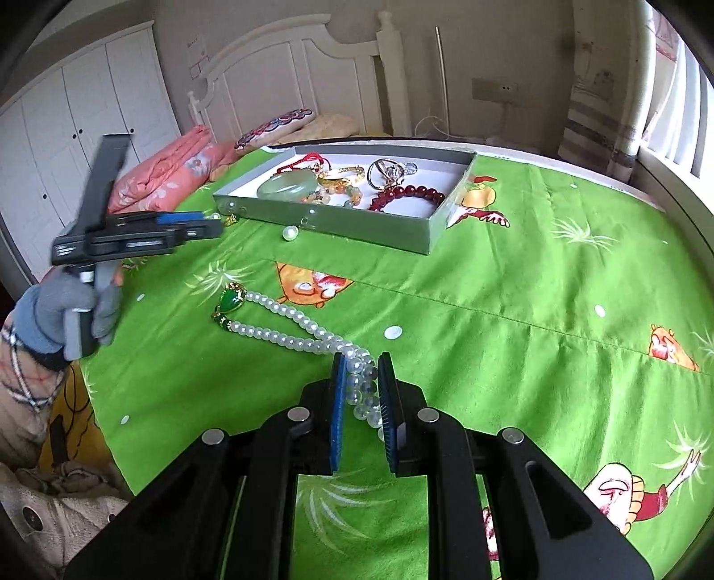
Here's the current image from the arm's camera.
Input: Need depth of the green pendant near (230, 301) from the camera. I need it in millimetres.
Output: 201
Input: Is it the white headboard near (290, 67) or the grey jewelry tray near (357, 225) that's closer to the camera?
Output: grey jewelry tray
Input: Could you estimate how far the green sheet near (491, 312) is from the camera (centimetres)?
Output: 15.4
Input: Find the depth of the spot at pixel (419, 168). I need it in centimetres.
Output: 31.7
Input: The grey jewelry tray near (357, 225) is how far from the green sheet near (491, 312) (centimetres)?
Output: 12.3
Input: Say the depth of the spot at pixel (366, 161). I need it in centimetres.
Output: 35.0
